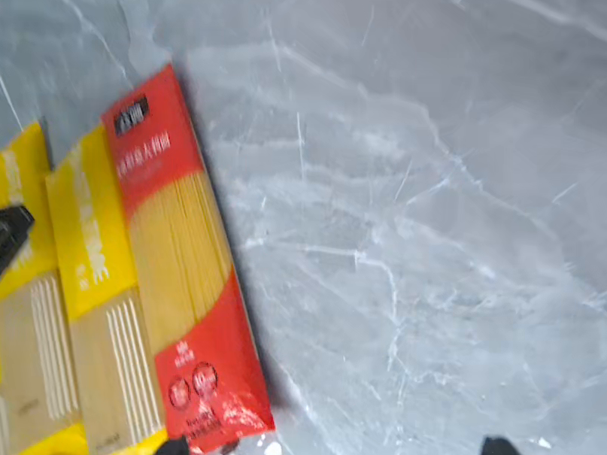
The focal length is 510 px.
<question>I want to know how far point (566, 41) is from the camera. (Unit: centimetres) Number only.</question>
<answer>29.5</answer>
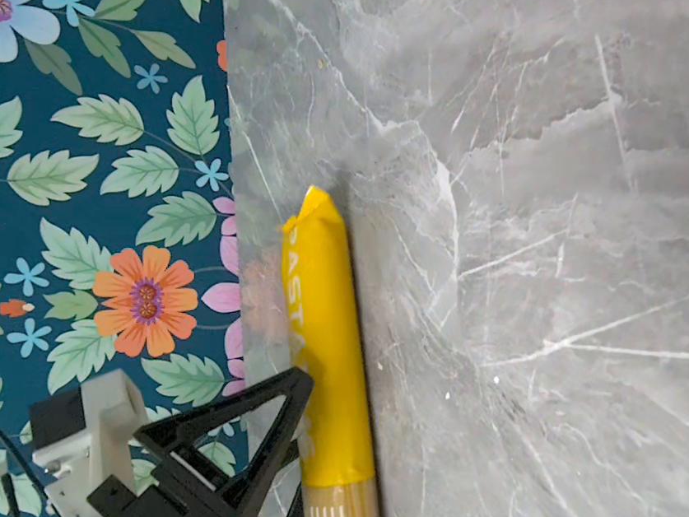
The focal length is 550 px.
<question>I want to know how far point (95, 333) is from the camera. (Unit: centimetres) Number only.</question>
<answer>63.1</answer>
